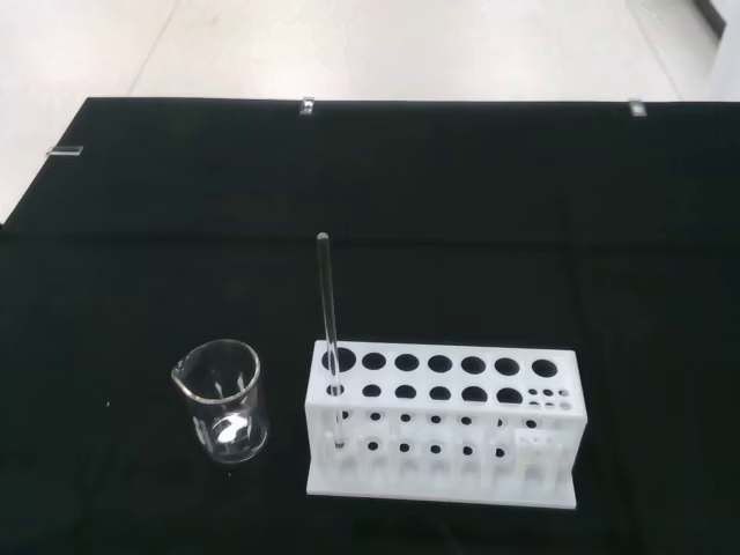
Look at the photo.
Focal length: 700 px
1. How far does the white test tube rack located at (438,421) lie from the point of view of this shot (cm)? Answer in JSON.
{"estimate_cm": 59.9}
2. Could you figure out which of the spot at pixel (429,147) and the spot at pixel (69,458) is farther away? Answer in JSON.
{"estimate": "spot at pixel (429,147)"}
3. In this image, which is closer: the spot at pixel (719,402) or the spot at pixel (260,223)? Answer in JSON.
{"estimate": "spot at pixel (719,402)"}
